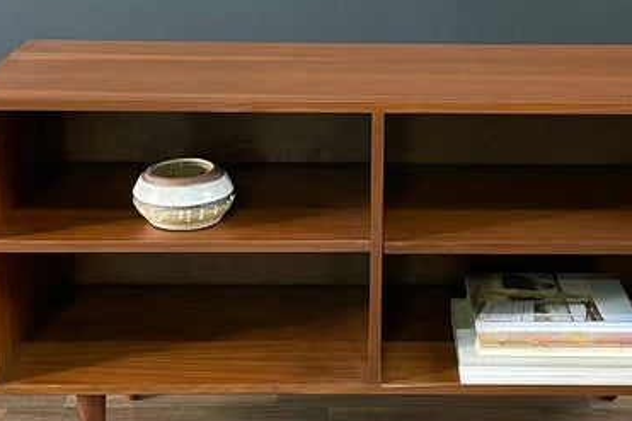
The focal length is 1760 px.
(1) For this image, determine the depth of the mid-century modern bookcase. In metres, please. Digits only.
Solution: 2.44
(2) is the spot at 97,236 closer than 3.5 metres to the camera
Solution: yep
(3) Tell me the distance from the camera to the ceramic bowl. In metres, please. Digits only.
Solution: 2.36
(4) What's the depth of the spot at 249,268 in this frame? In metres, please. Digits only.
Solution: 2.68
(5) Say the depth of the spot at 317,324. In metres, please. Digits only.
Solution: 2.57
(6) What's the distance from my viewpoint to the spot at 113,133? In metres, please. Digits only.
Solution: 2.63
